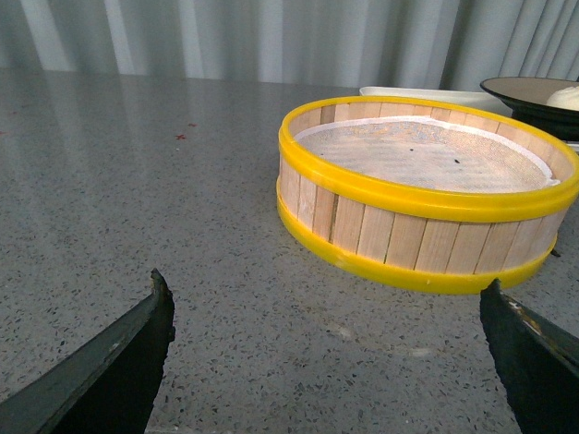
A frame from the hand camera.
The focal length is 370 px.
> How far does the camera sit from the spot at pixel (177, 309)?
Approx. 8.0 inches
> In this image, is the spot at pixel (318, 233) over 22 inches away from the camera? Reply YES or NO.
NO
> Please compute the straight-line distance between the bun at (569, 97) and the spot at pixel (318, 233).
Approx. 15.8 inches
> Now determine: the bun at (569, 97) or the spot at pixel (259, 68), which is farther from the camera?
The spot at pixel (259, 68)
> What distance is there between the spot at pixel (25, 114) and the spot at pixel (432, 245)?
Approx. 21.6 inches
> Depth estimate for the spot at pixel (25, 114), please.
Approx. 19.6 inches
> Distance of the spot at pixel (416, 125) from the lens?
Approx. 14.9 inches
